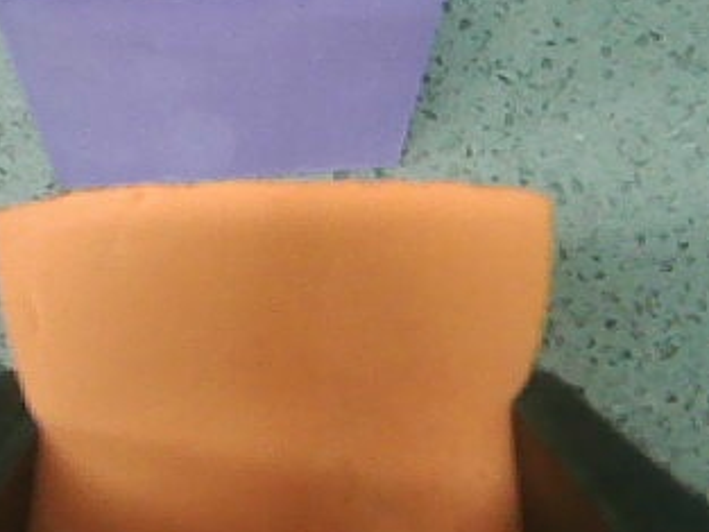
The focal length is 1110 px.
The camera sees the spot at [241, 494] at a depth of 10.4 cm.
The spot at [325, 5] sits 14.6 cm from the camera.
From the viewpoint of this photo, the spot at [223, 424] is 10.3 cm away.
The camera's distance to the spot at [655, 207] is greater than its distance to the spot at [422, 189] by 9.2 cm.
